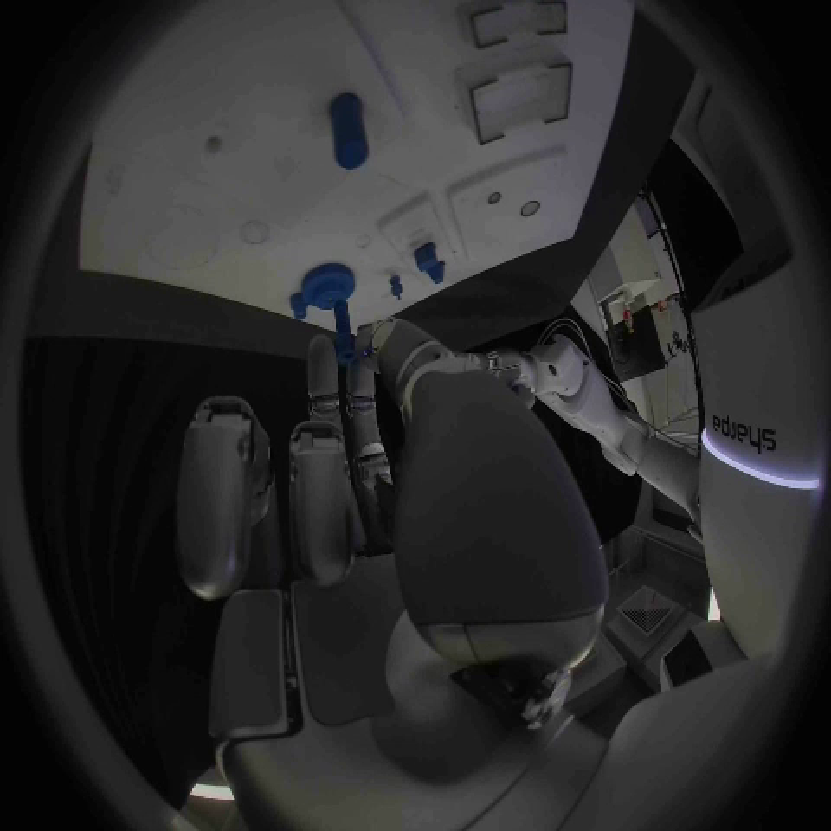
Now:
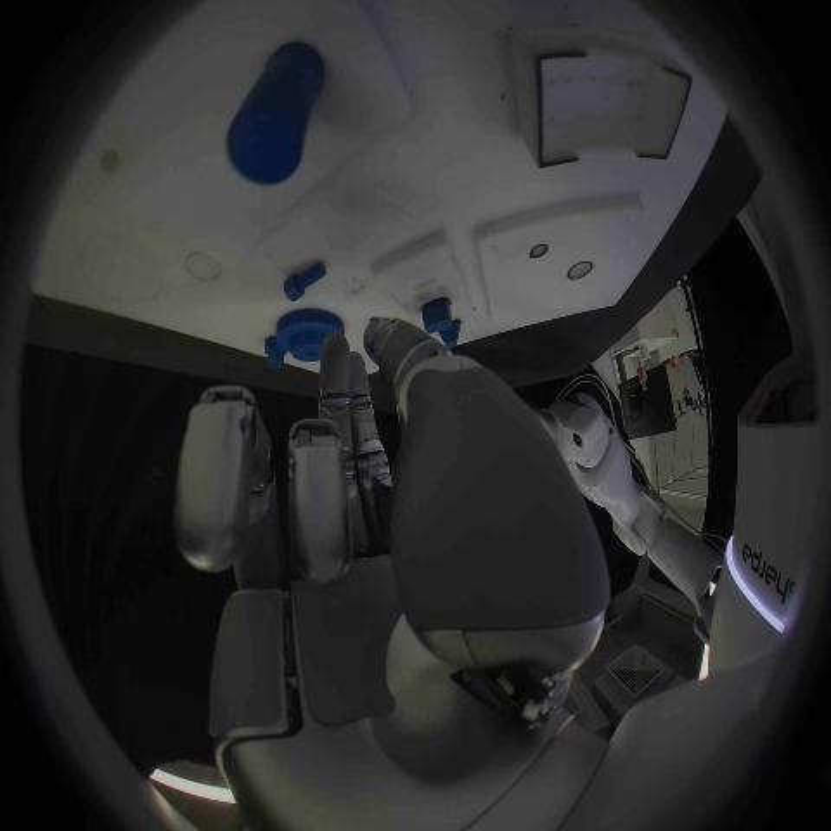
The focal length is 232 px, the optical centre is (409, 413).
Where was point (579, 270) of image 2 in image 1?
[529, 209]
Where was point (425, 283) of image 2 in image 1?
[415, 232]
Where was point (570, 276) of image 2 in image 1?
[523, 214]
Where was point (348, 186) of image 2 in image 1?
[364, 169]
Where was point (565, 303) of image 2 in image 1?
[527, 239]
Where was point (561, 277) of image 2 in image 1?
[517, 216]
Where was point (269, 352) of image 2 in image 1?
[294, 306]
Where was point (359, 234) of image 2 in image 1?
[369, 201]
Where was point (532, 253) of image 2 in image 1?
[490, 200]
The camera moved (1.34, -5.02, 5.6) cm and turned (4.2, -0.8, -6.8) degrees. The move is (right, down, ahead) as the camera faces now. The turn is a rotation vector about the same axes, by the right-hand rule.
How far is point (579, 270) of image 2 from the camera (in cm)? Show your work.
Same point in image 1: (529, 209)
Lens distortion: too large to triangulate
Depth: about 14.1 cm
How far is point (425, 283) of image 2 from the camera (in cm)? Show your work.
Same point in image 1: (415, 232)
Lens distortion: too large to triangulate
Depth: about 15.2 cm
